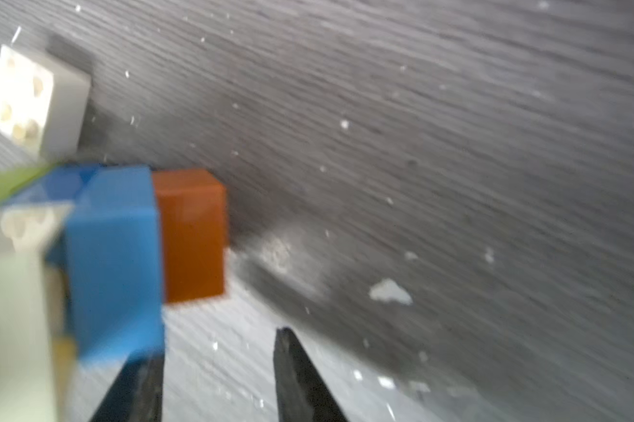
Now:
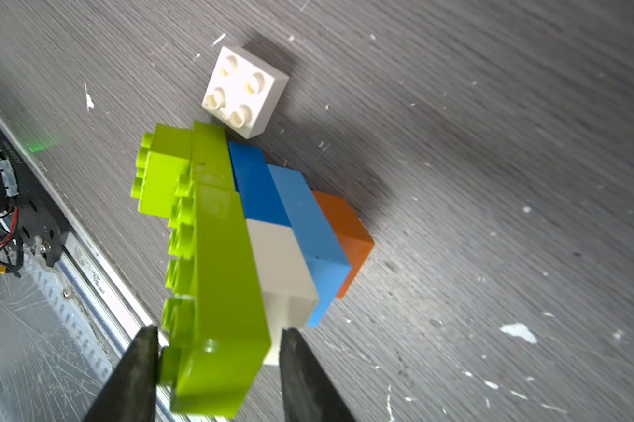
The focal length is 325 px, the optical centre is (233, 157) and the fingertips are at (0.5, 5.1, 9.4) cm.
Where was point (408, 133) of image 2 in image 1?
[208, 76]
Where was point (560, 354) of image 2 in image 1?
[442, 308]
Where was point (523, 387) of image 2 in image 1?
[420, 373]
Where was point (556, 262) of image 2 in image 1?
[395, 180]
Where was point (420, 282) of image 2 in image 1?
[271, 261]
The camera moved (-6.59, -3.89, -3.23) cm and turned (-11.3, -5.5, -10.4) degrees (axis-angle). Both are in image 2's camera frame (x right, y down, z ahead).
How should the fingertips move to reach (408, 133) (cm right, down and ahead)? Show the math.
In image 1: (208, 76)
Lens distortion: small
Corrected for the turn = (208, 76) rotated by (11.3, 5.5, 10.4) degrees = (261, 3)
Parallax in x = 261 - 408 = -147 px
Pixels from centre = 261 - 233 = 28 px
Depth = (focal length * move right - pixels from centre * move ahead) / parallax = (325 * (-6.59) - 28 * (-3.23)) / (-147) = (-2141.75 - (-90.44)) / (-147) = -2051.31 / (-147) = 14.0 cm
Right of the camera = (x - centre x) * depth / focal length = (408 - 233) * 14.0 / 325 = 7.5 cm
Down from the camera = (y - centre y) * depth / focal length = (133 - 157) * 14.0 / 325 = -1.0 cm
From the fingertips = (right, down, depth) - fingertips = (7.5, -1.0, 14.0) - (0.5, 5.1, 9.4) = (7.0, -6.1, 4.6) cm
Between the fingers? no
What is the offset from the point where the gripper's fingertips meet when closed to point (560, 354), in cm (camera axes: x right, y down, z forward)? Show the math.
In image 1: (442, 308)
Lens distortion: small
Corrected for the turn = (442, 308) rotated by (11.3, 5.5, 10.4) degrees = (444, 279)
Parallax in x = 444 - 560 = -116 px
Pixels from centre = 444 - 233 = 211 px
Depth = (focal length * move right - pixels from centre * move ahead) / parallax = (325 * (-6.59) - 211 * (-3.23)) / (-116) = (-2141.75 - (-681.53)) / (-116) = -1460.22 / (-116) = 12.6 cm
Right of the camera ≈ 12.7 cm
Down from the camera ≈ 7.2 cm
From the fingertips = (right, down, depth) - fingertips = (12.7, 7.2, 12.6) - (0.5, 5.1, 9.4) = (12.2, 2.1, 3.2) cm
Between the fingers? no
